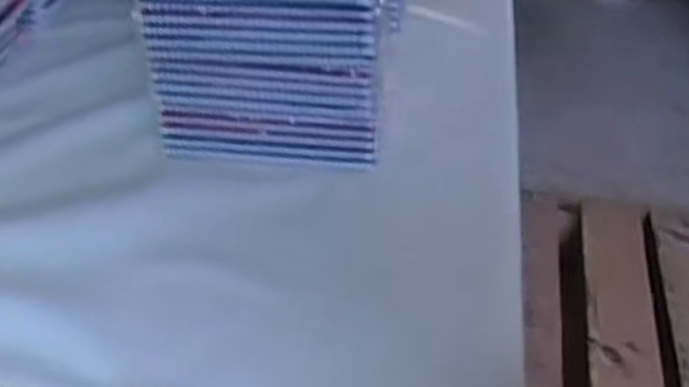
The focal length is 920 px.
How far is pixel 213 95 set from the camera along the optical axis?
81.1cm

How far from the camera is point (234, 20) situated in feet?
2.53

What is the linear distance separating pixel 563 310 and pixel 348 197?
84.9cm

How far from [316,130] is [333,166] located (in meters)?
0.04

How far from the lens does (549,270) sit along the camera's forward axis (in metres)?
1.68

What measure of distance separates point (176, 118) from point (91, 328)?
22.9 centimetres

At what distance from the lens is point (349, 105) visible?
816mm

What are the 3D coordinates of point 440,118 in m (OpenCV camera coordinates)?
(0.093, -0.073, 0.898)

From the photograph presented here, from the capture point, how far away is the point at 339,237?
79.1cm

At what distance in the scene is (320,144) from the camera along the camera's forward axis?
0.84 meters

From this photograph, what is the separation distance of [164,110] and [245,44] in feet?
0.33

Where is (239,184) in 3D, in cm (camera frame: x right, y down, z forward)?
(-9.3, -0.8, 81.8)

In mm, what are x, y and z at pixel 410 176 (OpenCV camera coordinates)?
(61, -16, 851)

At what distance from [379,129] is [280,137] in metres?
0.09

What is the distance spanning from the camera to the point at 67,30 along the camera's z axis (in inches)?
41.24

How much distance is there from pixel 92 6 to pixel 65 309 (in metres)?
0.52

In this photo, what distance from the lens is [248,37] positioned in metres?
0.78

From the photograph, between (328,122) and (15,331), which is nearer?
(15,331)

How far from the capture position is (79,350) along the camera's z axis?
0.65 m
